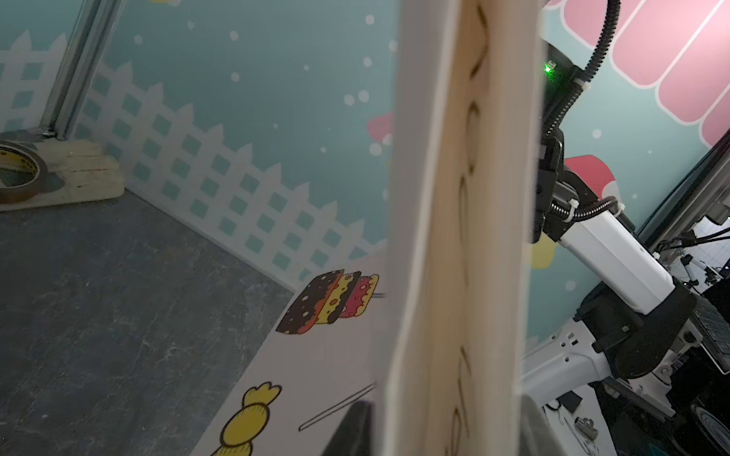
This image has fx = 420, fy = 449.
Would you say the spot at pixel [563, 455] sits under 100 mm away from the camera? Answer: Yes
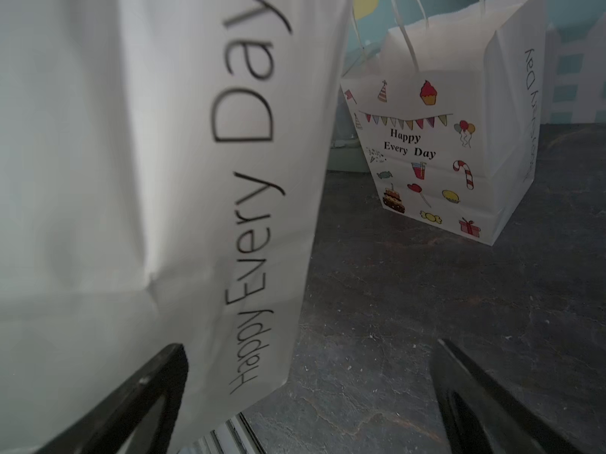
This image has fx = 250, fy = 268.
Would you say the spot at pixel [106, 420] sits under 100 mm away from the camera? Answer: Yes
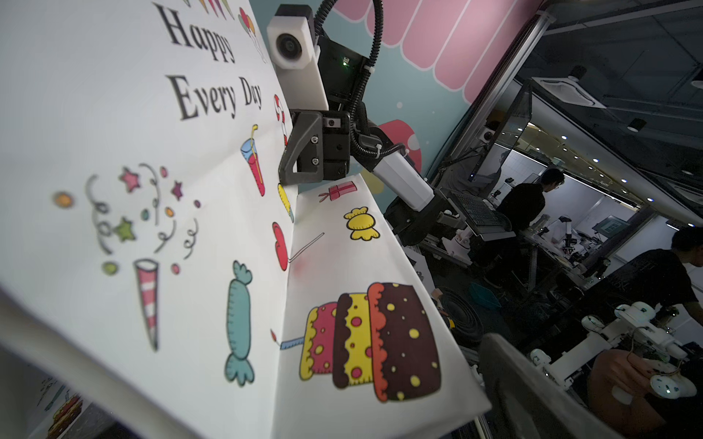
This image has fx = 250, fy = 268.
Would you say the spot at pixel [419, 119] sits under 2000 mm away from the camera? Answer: Yes
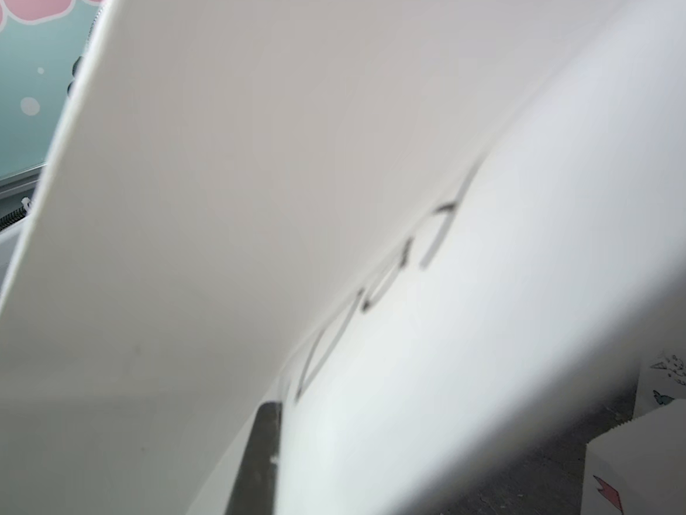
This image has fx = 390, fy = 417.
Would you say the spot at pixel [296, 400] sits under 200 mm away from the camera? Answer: Yes
